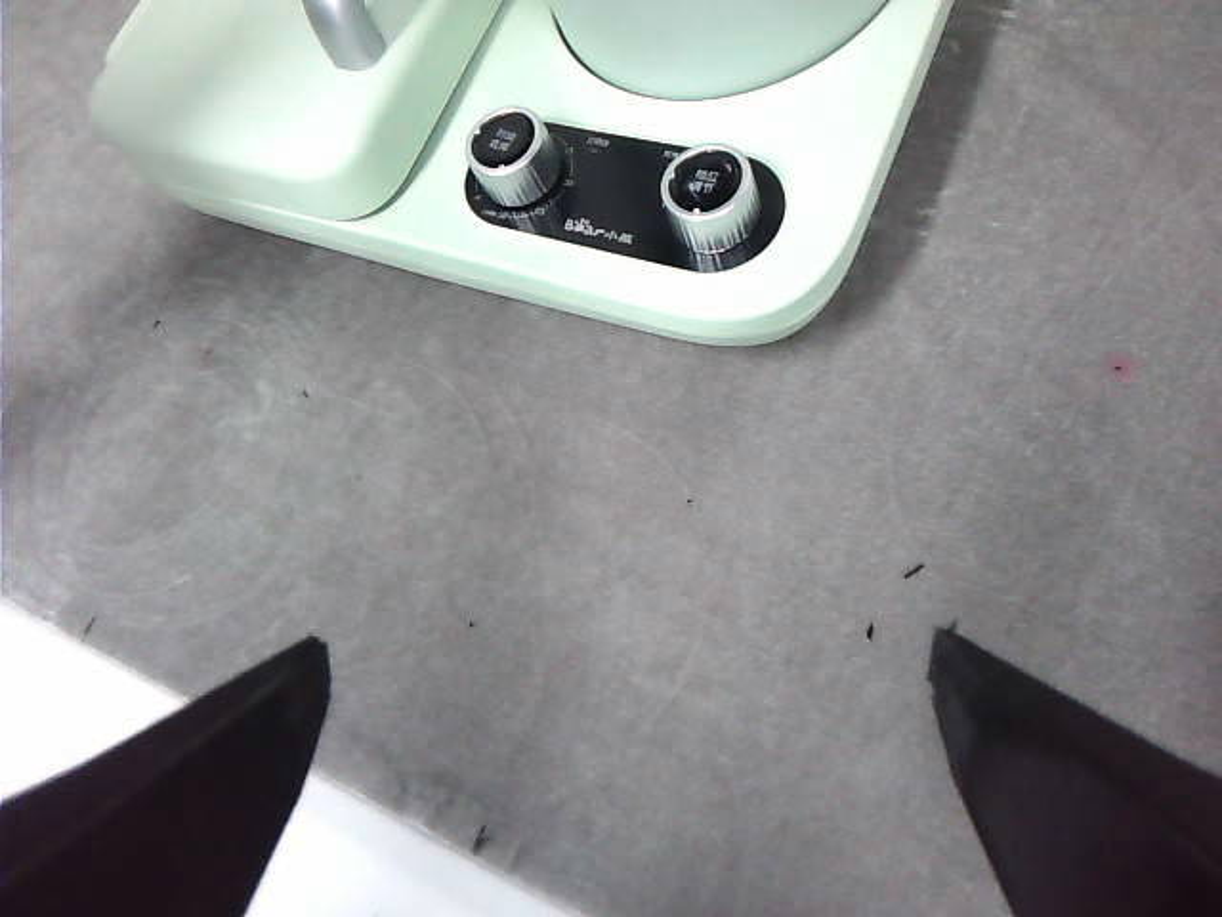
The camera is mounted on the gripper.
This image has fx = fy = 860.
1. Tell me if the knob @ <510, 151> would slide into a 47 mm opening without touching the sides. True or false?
True.
